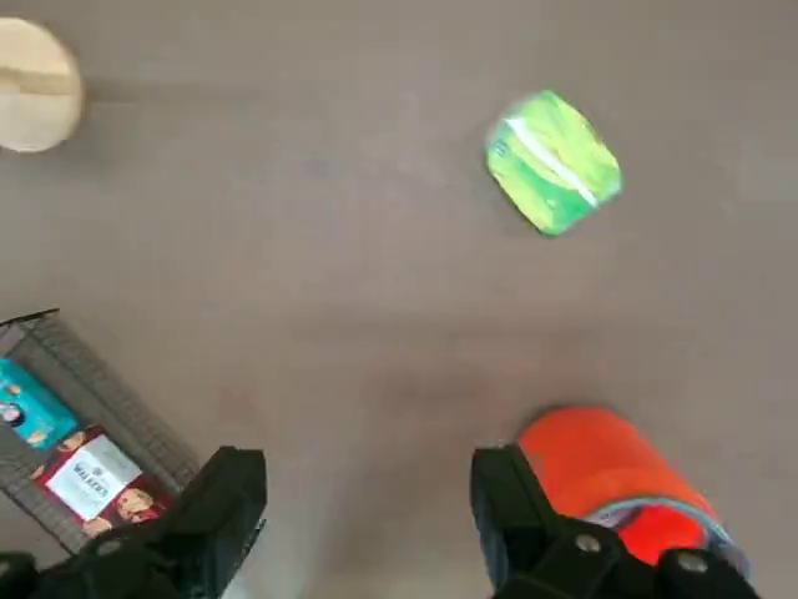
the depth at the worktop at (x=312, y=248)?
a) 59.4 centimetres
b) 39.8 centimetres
a)
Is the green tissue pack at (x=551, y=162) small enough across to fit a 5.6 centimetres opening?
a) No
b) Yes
a)
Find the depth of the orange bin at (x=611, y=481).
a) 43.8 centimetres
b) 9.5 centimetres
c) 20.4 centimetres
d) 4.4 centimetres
a)
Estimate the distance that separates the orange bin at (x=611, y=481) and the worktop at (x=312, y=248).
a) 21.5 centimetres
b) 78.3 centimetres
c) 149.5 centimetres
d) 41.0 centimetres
d)
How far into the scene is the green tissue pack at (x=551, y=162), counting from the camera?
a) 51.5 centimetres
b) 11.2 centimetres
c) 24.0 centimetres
a)
